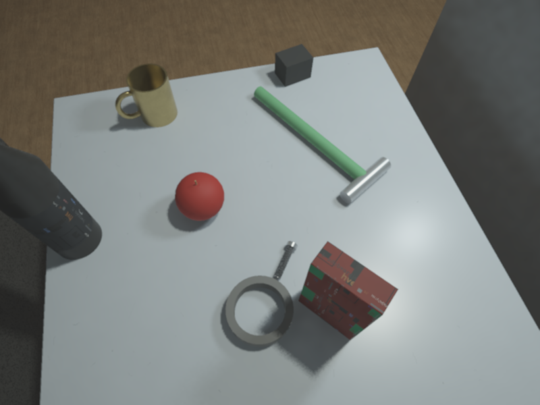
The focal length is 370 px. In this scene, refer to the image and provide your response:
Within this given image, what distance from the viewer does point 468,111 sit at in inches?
31.97

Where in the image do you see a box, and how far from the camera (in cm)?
(293, 65), 75.4 cm

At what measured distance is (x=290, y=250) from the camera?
59.9 cm

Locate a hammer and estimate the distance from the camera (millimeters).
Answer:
[327,148], 689 millimeters

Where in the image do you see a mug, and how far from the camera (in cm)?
[149,102], 67.8 cm

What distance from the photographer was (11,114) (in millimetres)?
1600

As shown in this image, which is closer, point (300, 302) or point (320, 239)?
point (300, 302)

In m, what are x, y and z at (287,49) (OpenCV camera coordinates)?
(0.037, -0.318, 0.774)

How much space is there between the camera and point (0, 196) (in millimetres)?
431

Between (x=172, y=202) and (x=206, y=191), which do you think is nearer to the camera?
(x=206, y=191)

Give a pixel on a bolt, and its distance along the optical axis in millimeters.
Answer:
[285, 258], 592 millimeters

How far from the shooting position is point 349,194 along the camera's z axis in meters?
0.64

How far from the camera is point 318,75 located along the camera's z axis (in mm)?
814

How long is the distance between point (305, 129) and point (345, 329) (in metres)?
0.37

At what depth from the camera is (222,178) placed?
681 millimetres

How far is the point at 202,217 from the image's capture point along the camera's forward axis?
598 mm

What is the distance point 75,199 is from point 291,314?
1.170 feet

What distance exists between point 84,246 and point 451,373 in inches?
22.76

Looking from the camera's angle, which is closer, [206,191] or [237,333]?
[237,333]

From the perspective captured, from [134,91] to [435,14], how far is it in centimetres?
191.1

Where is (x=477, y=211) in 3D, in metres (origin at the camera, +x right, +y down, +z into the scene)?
(0.475, 0.021, 0.850)
